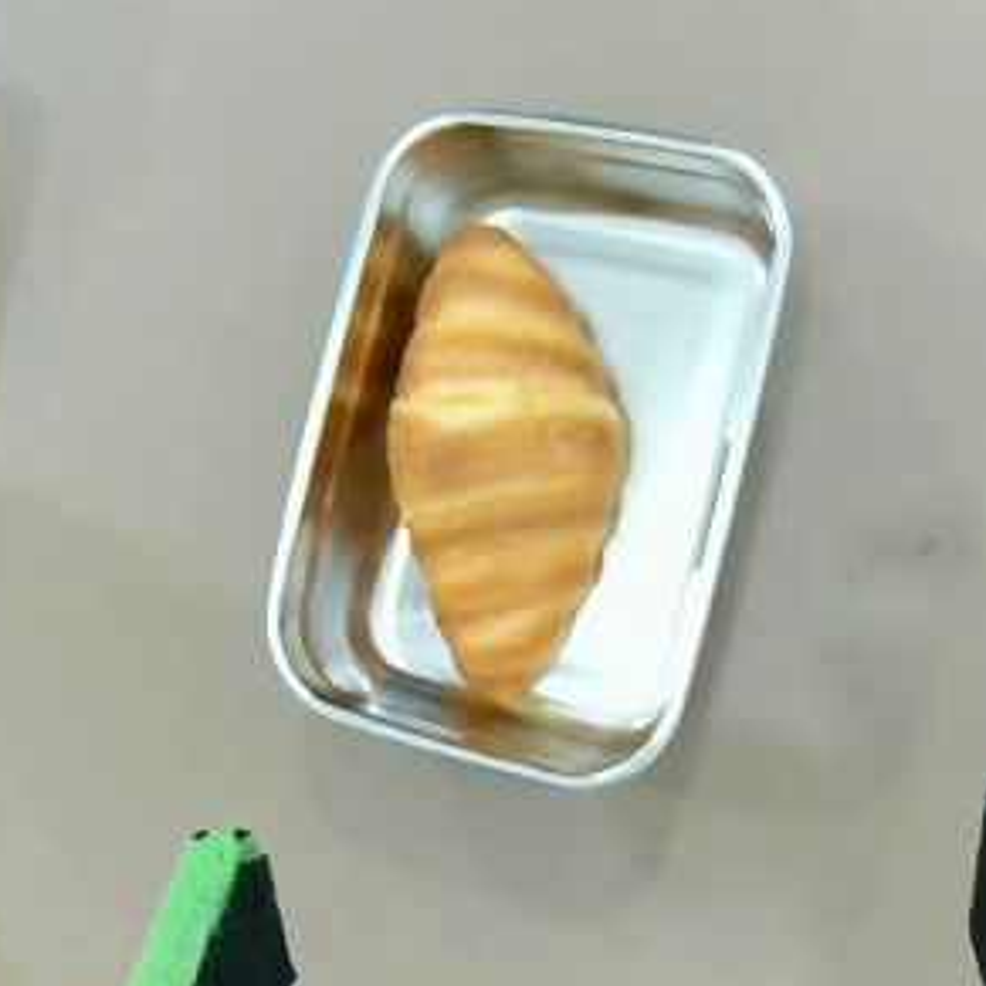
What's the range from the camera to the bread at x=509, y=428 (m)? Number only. 0.350
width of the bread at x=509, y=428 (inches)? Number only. 2.8
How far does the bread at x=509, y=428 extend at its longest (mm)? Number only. 120
